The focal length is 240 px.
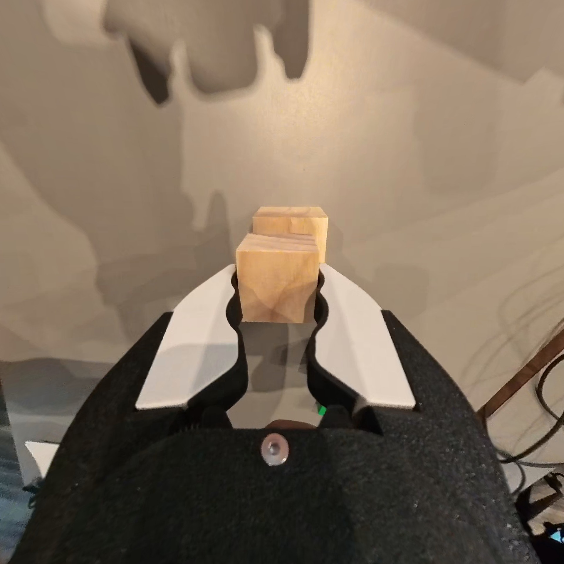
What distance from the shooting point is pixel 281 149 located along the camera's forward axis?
0.601 feet

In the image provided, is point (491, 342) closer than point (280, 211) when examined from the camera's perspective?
No

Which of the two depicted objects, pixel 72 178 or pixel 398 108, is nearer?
pixel 398 108

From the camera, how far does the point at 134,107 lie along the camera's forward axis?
0.573 ft

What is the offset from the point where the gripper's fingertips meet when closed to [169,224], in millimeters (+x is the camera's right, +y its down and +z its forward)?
(-98, -43, 66)

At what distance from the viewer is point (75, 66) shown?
166 mm

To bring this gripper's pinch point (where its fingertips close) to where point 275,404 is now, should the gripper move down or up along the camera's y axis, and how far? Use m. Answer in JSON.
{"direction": "down", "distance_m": 0.165}

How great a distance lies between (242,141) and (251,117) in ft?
0.06

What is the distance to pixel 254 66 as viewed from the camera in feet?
0.53

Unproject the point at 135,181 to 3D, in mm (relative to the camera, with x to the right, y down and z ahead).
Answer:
(-121, -84, 196)

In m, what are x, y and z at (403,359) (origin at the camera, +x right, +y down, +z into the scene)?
(0.038, 0.024, 0.073)

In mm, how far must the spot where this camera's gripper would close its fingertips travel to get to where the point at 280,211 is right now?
60

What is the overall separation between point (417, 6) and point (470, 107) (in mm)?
71

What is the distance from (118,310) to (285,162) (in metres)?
0.23

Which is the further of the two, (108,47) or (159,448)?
(108,47)

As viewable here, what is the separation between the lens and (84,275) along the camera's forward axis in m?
0.23

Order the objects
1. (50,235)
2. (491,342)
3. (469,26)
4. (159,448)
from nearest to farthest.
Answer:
(159,448), (469,26), (50,235), (491,342)

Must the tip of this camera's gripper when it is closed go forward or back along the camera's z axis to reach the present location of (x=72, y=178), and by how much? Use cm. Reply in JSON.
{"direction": "forward", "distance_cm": 5.3}

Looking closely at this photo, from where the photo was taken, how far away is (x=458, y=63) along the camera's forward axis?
0.16m

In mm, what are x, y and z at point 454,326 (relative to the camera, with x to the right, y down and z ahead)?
(179, 46, 245)

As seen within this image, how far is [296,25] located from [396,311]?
0.24 metres

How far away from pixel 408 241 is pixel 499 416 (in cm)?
27.7

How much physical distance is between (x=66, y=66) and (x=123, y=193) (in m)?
0.09

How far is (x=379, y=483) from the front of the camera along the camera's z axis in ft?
0.15

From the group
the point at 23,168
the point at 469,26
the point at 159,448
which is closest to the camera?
the point at 159,448

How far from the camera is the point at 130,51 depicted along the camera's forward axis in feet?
0.53

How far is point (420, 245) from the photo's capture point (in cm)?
21.1
